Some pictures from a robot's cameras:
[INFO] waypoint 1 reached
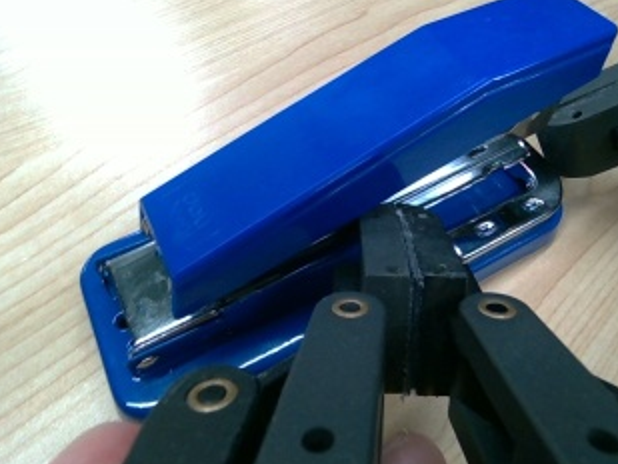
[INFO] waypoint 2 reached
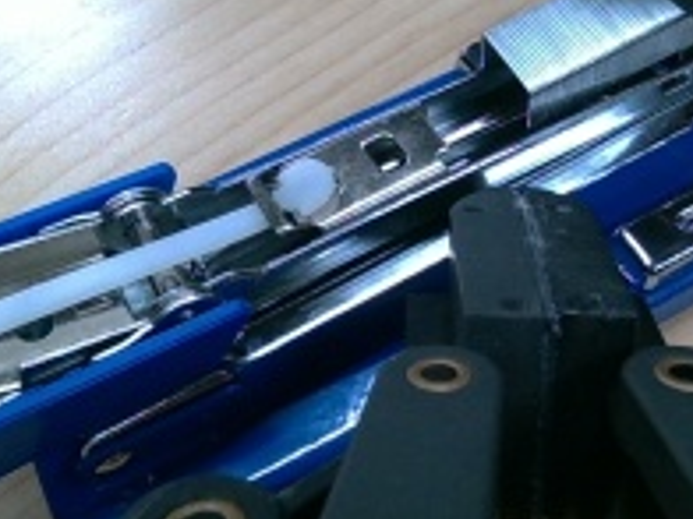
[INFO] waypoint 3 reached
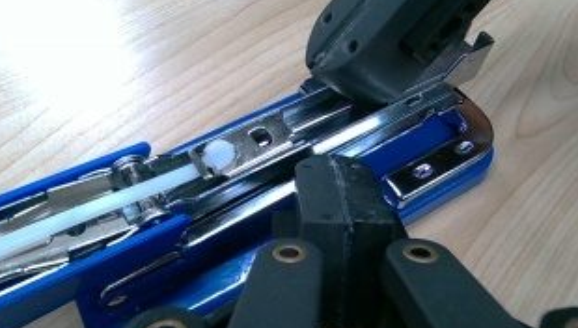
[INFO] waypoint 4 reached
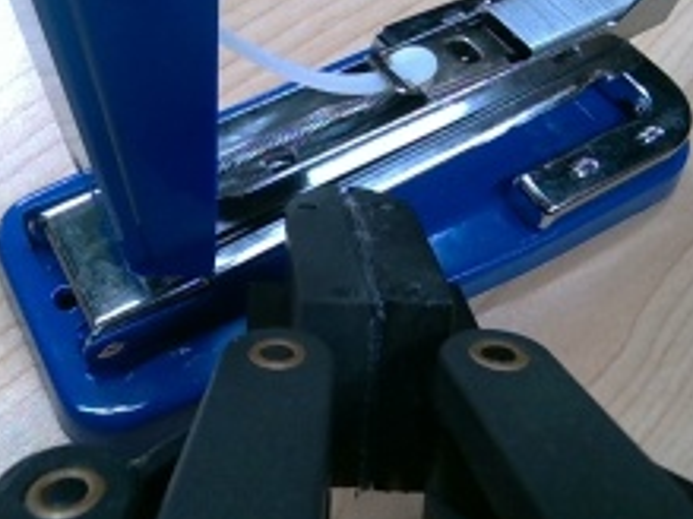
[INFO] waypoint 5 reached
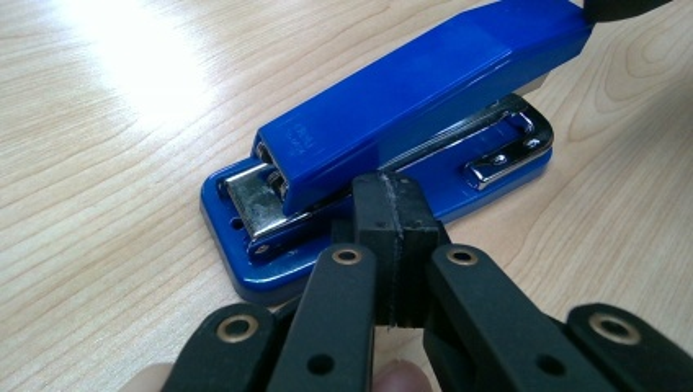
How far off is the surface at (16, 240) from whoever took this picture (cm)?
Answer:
~11.3 cm
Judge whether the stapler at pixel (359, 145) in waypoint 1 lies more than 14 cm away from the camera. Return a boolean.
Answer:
False
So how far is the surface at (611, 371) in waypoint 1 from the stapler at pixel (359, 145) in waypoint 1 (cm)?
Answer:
~9.0 cm
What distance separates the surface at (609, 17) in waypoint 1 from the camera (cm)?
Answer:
~20.5 cm
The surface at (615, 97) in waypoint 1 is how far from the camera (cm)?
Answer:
~11.0 cm
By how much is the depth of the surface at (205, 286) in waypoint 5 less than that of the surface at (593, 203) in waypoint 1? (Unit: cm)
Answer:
2.8 cm
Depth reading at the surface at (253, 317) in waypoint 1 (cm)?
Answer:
~9.7 cm
